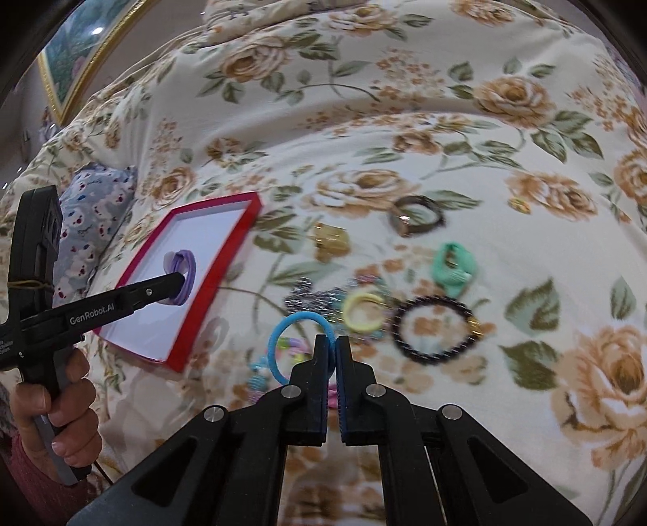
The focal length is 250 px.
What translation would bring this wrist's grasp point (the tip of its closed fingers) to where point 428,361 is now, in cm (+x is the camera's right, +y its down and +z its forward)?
(7.0, 2.3, 3.1)

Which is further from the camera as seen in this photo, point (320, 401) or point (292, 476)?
point (292, 476)

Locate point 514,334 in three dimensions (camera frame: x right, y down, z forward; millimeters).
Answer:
(142, 43, 148)

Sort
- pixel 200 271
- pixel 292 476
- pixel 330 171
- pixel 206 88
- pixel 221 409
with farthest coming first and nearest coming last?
1. pixel 206 88
2. pixel 330 171
3. pixel 200 271
4. pixel 292 476
5. pixel 221 409

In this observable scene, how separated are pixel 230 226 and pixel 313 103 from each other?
320 millimetres

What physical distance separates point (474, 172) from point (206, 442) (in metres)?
0.385

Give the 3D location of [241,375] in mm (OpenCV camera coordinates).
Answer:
(-73, 83, 190)

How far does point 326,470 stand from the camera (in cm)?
12.1

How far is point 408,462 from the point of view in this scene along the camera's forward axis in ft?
0.152

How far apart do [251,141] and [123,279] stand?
1.348 feet

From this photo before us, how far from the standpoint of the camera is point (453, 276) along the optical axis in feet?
0.612

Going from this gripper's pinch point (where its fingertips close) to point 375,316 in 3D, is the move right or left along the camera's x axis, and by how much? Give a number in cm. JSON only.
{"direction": "right", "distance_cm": 3.8}

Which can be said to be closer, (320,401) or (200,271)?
(320,401)

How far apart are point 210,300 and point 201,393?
112 millimetres

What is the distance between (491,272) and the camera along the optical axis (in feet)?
0.617

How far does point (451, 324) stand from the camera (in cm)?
17.4

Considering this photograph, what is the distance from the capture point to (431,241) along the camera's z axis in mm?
230

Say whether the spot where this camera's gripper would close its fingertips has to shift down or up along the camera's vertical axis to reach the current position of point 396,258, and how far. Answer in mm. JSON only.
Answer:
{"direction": "up", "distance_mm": 55}

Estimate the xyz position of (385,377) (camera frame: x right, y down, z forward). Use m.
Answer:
(0.041, 0.070, 0.162)

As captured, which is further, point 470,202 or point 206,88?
point 206,88

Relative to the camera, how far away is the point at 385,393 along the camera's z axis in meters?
0.075

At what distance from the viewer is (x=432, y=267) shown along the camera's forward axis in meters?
0.212

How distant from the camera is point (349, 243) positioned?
259 millimetres

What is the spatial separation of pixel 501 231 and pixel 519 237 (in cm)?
2.2

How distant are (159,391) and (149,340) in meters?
0.080

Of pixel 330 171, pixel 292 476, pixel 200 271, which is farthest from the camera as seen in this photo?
pixel 330 171

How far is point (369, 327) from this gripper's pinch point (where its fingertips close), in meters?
0.073
